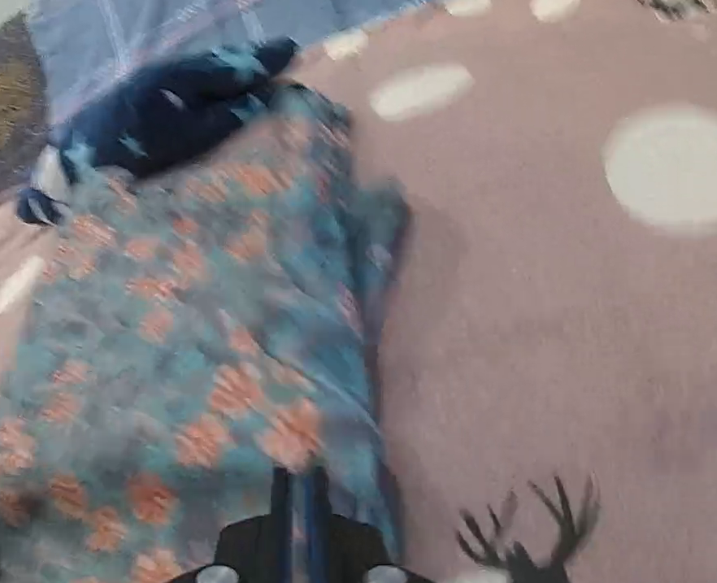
Say the depth of point (175, 185).
30.3 cm

Report the depth value at point (670, 62).
21.5 cm

Point (277, 35) and point (90, 164): which one is nearer to the camera?
point (90, 164)

Please estimate how far point (577, 541) lies from point (293, 279).
13.8 cm

Give the depth of point (577, 541) relative to the camera.
10.2 cm

From the camera's point of view, is point (506, 121) more than 50 cm away? Reply YES or NO.
NO

